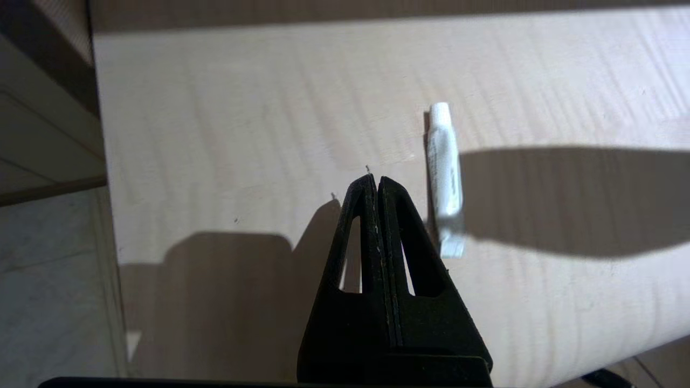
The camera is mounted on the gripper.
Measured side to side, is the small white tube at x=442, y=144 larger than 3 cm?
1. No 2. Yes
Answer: 1
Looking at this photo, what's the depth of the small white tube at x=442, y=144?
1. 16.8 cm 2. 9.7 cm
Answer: 1
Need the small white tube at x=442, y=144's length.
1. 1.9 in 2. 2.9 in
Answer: 2
